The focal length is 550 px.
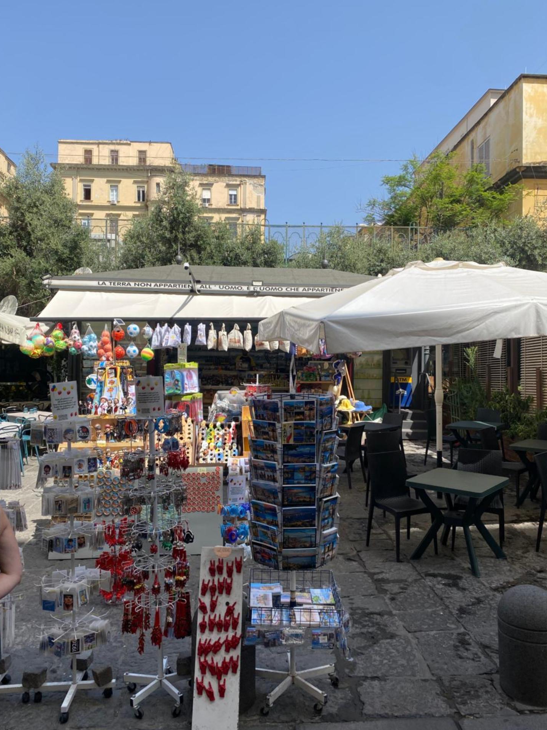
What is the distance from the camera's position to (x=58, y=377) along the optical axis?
1452 cm

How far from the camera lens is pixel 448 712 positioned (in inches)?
113

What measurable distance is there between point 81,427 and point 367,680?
246cm

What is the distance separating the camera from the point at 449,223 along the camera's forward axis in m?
26.2

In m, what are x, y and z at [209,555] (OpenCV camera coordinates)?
(-0.35, 1.02, 2.96)

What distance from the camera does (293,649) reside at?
310 centimetres

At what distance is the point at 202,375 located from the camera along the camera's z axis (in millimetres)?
11983

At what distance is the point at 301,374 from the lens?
36.5ft

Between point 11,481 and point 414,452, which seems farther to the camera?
point 414,452

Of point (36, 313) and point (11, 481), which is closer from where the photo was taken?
point (11, 481)

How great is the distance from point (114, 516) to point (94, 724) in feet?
8.82

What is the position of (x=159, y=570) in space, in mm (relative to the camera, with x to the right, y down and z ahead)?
(-666, 1192, 3202)

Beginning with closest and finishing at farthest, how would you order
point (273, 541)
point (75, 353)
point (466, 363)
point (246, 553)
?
point (273, 541) → point (246, 553) → point (75, 353) → point (466, 363)

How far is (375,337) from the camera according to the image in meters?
4.56

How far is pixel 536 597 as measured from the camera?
302 centimetres

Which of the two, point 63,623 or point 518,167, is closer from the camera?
point 63,623

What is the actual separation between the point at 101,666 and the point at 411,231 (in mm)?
21761

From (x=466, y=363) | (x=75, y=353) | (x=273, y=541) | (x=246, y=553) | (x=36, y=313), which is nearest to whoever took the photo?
(x=273, y=541)

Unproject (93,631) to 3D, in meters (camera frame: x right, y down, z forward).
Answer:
(-1.04, 1.53, 3.17)

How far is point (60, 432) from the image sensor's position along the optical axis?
150 inches

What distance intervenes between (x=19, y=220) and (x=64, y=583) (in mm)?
18829

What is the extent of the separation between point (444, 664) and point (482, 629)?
57 centimetres

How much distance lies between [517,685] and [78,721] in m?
2.33
